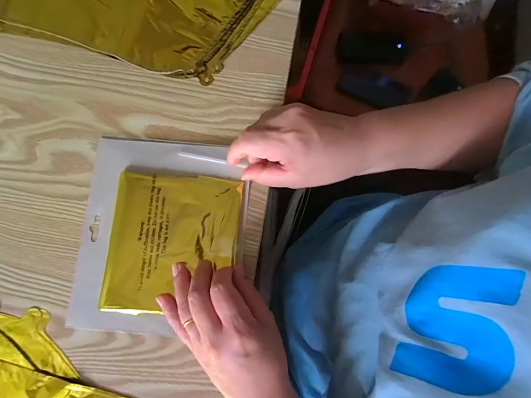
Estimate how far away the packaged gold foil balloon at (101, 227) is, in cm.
30.8
